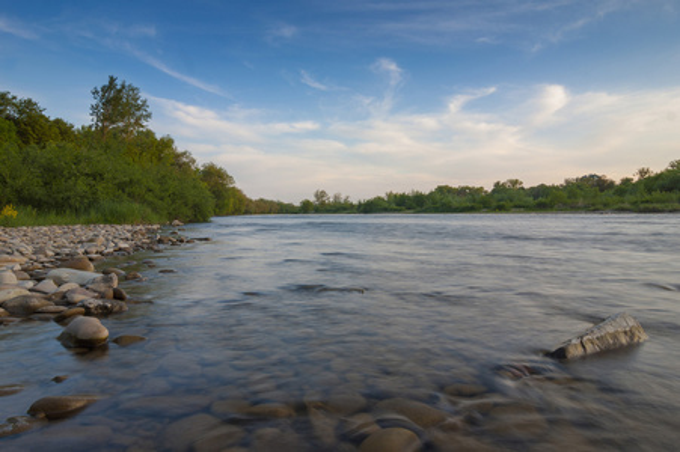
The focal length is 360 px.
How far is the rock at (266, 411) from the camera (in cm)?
215.0
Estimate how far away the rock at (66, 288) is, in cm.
498.4
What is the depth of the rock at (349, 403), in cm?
223.4
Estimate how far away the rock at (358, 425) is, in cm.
196.9
